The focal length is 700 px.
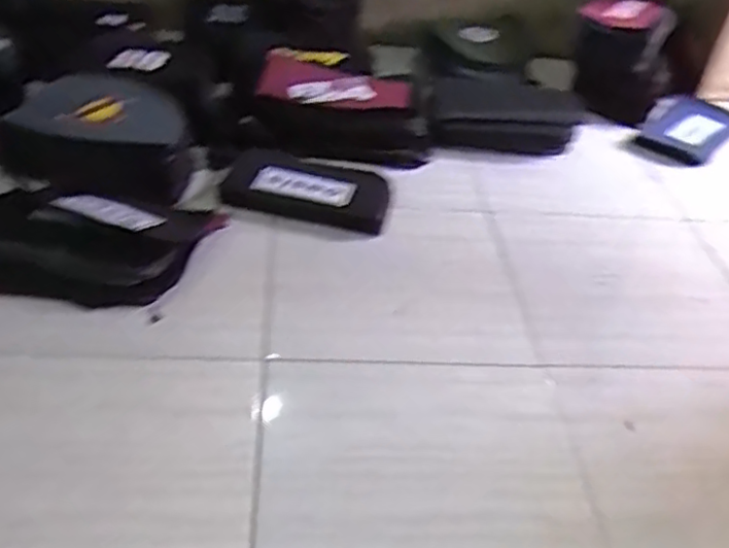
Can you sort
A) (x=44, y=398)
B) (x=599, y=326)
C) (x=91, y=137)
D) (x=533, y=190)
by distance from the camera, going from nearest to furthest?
(x=44, y=398), (x=599, y=326), (x=91, y=137), (x=533, y=190)

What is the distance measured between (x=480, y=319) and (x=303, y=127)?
1.932 feet

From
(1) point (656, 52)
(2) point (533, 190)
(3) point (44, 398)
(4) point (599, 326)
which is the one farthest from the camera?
(1) point (656, 52)

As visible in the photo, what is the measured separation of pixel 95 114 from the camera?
126.1 cm

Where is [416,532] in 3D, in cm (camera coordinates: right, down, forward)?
(6.0, 29.6, 80.1)

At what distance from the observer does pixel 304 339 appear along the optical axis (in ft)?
3.282

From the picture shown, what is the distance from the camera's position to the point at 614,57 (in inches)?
63.08

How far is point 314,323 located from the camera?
1.029 m

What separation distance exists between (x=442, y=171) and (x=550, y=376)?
21.10 inches

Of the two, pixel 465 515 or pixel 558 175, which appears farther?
pixel 558 175

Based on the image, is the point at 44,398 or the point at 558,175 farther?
the point at 558,175

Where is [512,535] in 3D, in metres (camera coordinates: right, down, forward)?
(0.170, 0.300, 0.801)

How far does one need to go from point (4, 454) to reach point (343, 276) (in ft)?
1.735

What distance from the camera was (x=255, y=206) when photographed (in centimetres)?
123.4

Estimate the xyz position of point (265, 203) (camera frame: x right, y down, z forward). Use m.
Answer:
(-0.176, -0.125, 1.237)

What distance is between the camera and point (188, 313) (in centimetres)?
102.7

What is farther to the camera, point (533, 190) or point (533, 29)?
point (533, 29)

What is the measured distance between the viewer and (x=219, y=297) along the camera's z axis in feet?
3.469

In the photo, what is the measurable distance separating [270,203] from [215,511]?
0.600 m

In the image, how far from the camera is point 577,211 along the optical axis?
4.387 feet

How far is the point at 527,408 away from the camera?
946 millimetres

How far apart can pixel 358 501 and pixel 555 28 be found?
1392 millimetres

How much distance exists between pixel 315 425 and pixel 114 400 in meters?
0.261
